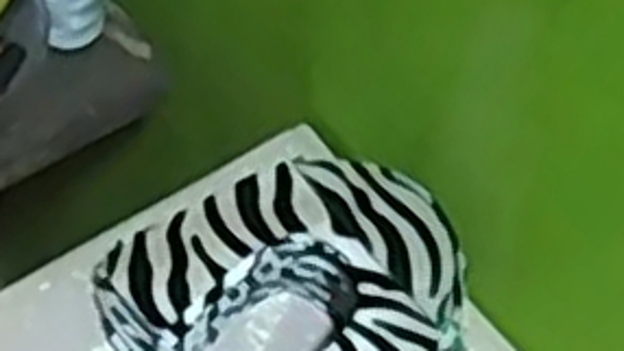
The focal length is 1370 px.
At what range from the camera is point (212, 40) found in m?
0.901

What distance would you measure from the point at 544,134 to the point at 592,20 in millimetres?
74

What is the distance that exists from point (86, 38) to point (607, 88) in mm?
345

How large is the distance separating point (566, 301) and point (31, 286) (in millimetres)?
277

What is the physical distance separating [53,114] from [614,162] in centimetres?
34.2

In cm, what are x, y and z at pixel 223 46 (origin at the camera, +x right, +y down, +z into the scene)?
(-5.7, -8.3, 88.8)

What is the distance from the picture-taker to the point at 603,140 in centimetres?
63.5

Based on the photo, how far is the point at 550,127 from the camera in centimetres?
65.6

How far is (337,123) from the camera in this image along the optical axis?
80.8 cm

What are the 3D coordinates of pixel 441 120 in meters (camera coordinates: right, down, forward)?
(0.067, -0.028, 0.721)

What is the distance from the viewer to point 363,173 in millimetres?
725

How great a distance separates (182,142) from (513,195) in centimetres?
31.7

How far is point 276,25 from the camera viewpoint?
2.694 ft

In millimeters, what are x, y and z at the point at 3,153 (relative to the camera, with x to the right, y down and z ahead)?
(-182, -13, 798)

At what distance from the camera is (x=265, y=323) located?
72.6 cm

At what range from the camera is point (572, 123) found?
64.4 cm

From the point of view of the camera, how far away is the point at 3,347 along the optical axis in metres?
0.707

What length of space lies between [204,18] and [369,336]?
0.299 metres
